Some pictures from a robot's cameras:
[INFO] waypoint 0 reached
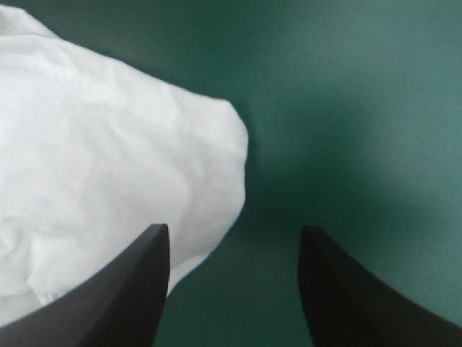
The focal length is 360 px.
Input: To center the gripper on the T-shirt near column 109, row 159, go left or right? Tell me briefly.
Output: Hmm, left.
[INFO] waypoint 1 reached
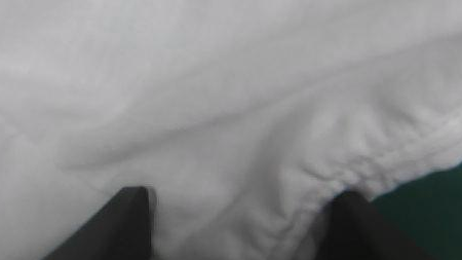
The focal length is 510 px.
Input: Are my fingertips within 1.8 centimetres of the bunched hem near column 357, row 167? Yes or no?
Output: No
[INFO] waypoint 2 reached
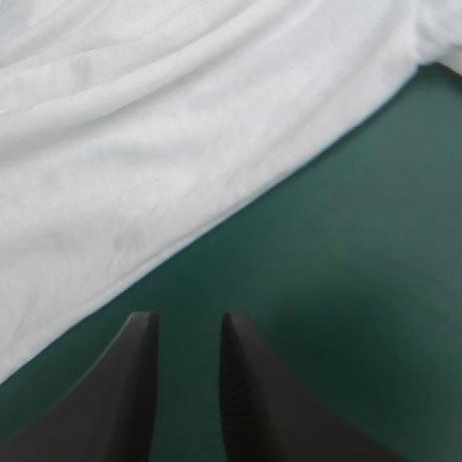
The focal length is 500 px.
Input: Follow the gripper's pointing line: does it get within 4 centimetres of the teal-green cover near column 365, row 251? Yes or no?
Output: No
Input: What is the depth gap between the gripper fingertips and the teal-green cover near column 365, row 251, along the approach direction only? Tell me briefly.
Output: The teal-green cover near column 365, row 251: 8.3 centimetres.
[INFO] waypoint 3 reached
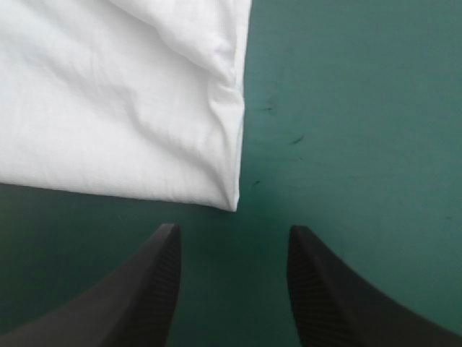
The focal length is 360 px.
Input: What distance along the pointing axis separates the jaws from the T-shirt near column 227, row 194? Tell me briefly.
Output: Something like 5.9 centimetres.
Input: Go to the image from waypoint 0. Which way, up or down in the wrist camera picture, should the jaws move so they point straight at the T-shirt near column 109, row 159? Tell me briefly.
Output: Go up to aim at the T-shirt near column 109, row 159.
